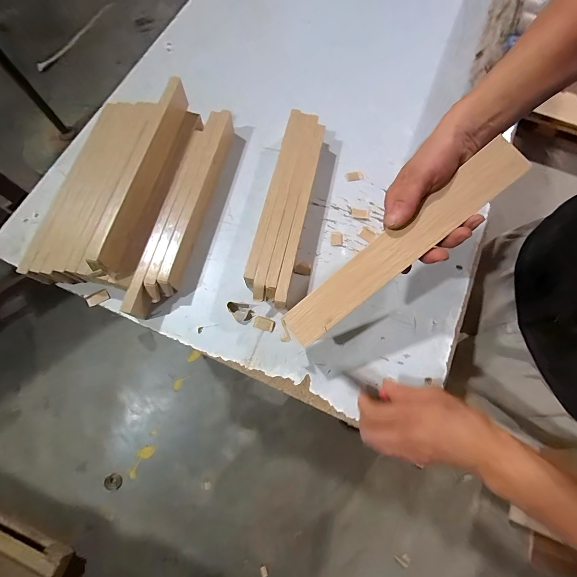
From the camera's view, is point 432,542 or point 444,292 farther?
point 432,542

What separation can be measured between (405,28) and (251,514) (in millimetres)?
1619

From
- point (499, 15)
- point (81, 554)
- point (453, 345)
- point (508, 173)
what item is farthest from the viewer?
point (81, 554)

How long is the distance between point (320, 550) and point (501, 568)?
0.633 metres

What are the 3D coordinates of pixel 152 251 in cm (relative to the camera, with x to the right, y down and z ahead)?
(-18.7, -5.1, 41.2)

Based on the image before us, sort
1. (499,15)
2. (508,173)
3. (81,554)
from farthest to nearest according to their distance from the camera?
(81,554) → (499,15) → (508,173)

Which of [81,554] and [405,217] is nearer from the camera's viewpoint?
[405,217]

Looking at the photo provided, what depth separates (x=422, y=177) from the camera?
0.297m

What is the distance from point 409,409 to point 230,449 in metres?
1.001

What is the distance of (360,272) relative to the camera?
335mm

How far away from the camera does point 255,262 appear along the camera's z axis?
41.1cm

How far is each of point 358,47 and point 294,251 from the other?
2.623ft

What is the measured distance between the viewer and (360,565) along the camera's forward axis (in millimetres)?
1038

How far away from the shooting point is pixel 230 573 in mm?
1011

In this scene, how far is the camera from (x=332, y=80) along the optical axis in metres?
0.904

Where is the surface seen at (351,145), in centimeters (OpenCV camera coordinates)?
(20.6, -47.0, 98.6)

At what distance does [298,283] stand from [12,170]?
5.780 feet

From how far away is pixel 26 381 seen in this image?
1291 millimetres

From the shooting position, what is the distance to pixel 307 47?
839mm

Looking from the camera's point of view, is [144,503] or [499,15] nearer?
[499,15]

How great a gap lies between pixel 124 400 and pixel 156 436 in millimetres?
192

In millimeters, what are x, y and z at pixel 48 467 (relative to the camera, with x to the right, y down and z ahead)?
(-867, 646, 1083)

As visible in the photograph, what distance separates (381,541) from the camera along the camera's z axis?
106.7cm
